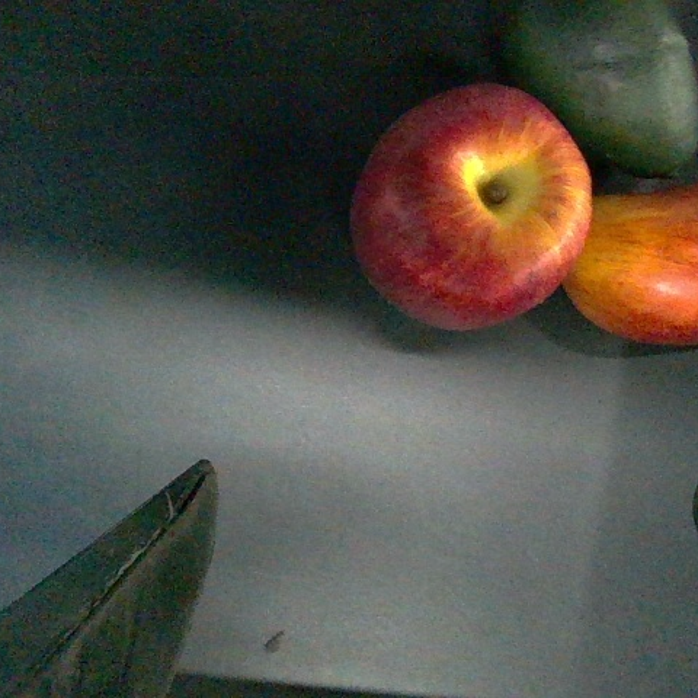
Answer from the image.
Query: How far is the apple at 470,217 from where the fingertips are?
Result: Around 10 centimeters to the apple at 470,217.
